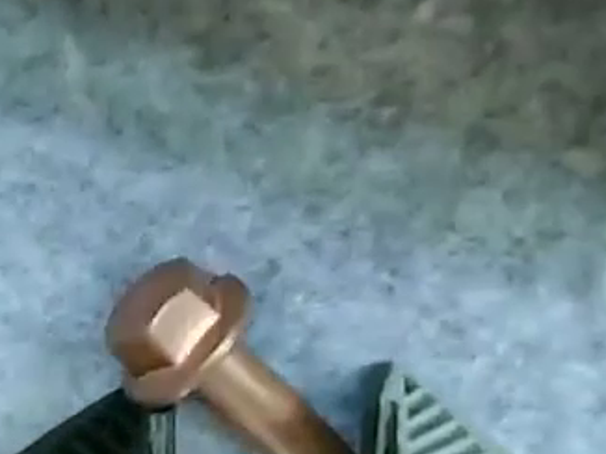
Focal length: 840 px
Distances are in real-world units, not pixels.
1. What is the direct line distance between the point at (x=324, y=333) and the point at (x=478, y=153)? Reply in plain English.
distance from the point at (x=324, y=333) to the point at (x=478, y=153) is roughly 3.1 centimetres
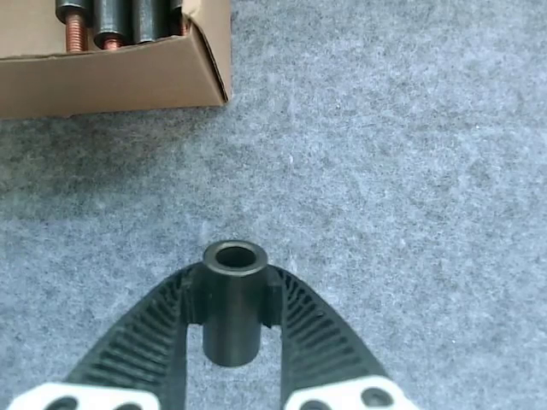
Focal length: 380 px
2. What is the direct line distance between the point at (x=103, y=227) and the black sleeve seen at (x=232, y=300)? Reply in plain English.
distance from the point at (x=103, y=227) to the black sleeve seen at (x=232, y=300) is roughly 10.7 centimetres
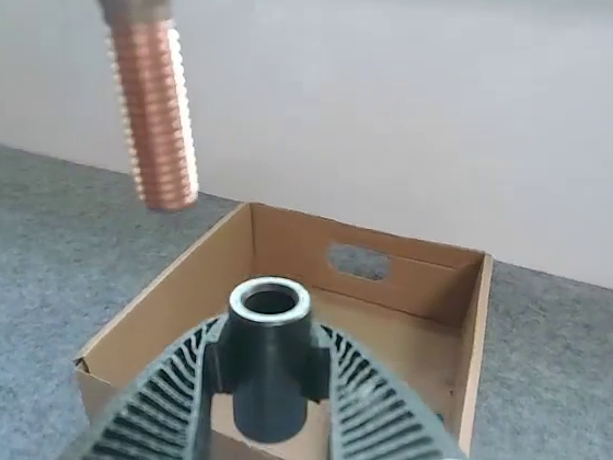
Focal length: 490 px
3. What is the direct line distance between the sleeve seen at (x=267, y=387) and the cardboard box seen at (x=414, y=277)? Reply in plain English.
distance from the sleeve seen at (x=267, y=387) to the cardboard box seen at (x=414, y=277) is roughly 27.2 centimetres
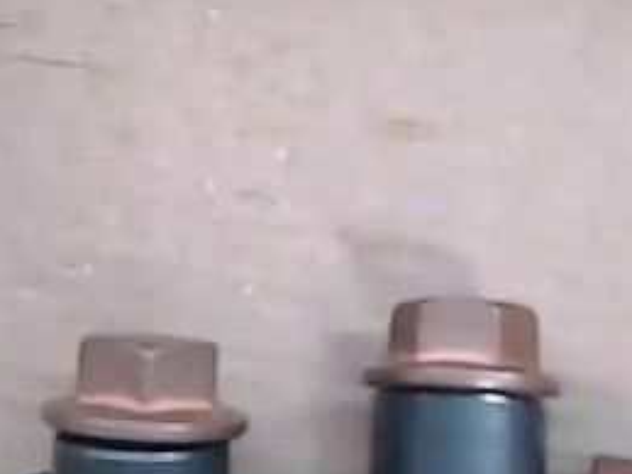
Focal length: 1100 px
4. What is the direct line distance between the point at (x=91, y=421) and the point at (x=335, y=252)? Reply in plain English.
distance from the point at (x=91, y=421) to the point at (x=335, y=252) is roughly 4.2 centimetres
